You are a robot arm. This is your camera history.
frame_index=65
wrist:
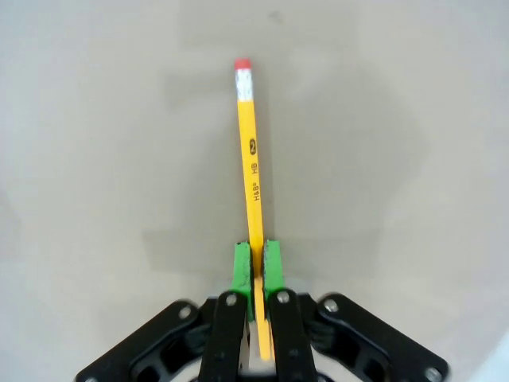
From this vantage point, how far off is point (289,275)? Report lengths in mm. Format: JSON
{"estimate_mm": 162}
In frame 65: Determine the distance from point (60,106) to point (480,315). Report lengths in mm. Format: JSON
{"estimate_mm": 365}
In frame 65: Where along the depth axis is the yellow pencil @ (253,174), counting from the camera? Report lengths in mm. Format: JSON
{"estimate_mm": 130}
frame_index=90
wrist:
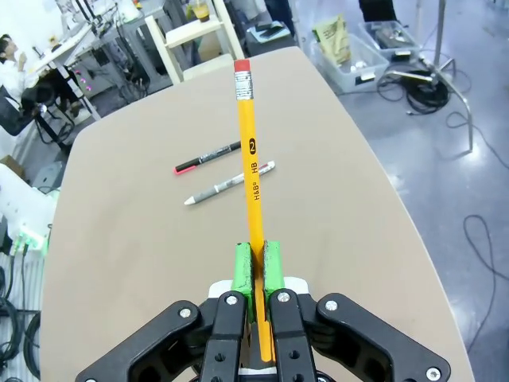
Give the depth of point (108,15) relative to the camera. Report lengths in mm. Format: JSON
{"estimate_mm": 1997}
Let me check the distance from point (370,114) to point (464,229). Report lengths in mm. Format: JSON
{"estimate_mm": 891}
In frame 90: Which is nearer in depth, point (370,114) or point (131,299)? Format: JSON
{"estimate": "point (131,299)"}
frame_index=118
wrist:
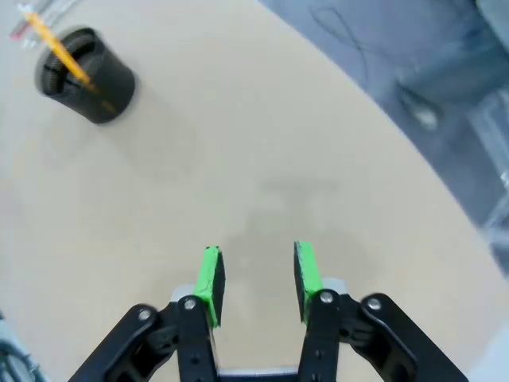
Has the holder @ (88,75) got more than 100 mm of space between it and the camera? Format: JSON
{"estimate": true}
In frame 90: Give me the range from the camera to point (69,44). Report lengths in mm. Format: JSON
{"estimate_mm": 1599}
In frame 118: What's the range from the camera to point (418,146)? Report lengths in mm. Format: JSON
{"estimate_mm": 1200}
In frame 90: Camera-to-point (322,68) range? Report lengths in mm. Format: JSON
{"estimate_mm": 2006}
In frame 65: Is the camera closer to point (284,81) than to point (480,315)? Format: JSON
{"estimate": true}
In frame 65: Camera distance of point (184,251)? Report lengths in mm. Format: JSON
{"estimate_mm": 154}
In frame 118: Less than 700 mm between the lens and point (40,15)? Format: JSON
{"estimate": true}
